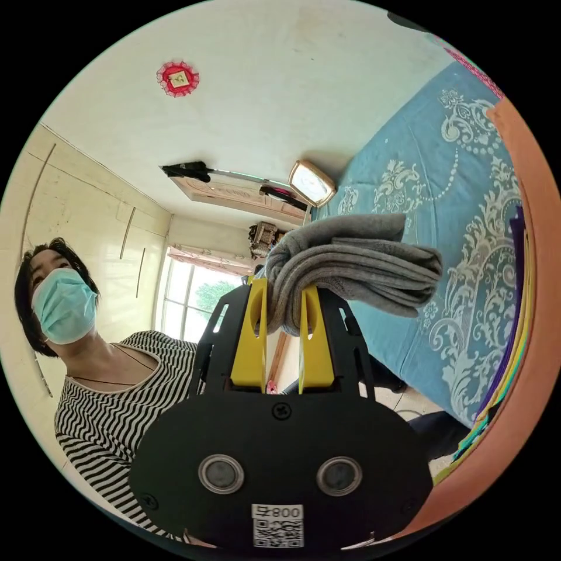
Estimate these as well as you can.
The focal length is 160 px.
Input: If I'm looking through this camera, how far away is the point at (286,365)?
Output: 359 cm
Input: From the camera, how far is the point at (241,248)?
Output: 378 cm
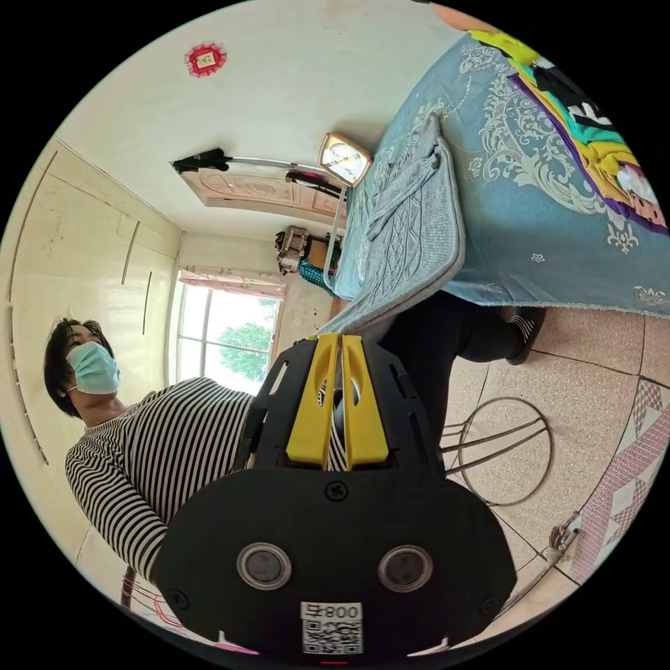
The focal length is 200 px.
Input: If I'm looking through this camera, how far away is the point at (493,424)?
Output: 70 cm
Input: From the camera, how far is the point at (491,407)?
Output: 73 cm
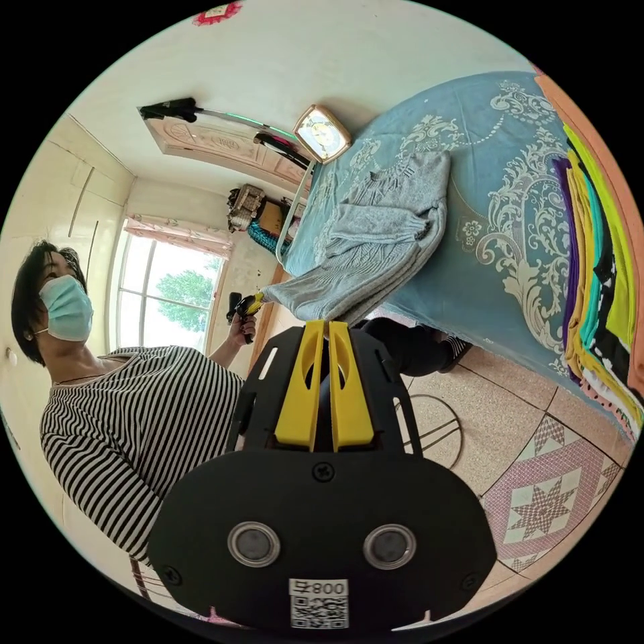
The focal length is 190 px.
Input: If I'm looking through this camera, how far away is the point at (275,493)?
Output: 4 cm
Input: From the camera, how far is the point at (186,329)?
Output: 348 cm
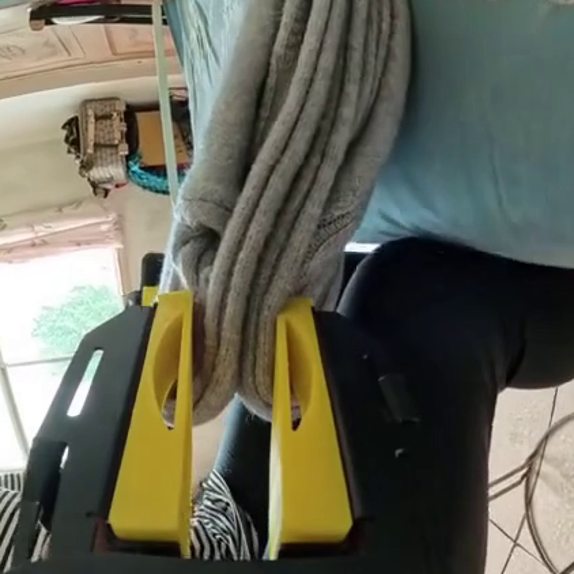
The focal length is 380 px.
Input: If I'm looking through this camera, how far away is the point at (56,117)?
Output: 262 cm
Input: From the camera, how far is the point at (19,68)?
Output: 182 cm
